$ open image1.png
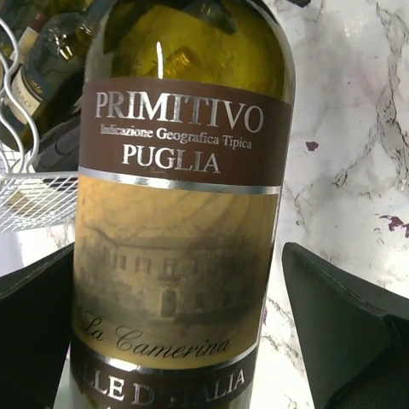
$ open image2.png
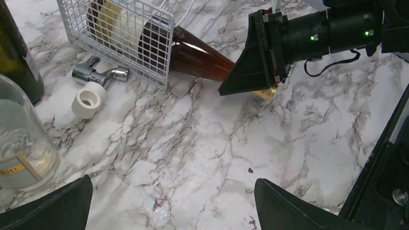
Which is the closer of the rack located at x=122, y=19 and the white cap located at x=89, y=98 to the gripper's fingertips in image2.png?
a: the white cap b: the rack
a
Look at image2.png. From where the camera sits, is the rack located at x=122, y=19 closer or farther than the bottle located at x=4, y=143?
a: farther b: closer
a
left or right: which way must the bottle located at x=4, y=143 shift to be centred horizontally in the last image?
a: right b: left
a
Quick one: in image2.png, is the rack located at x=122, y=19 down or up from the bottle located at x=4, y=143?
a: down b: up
b
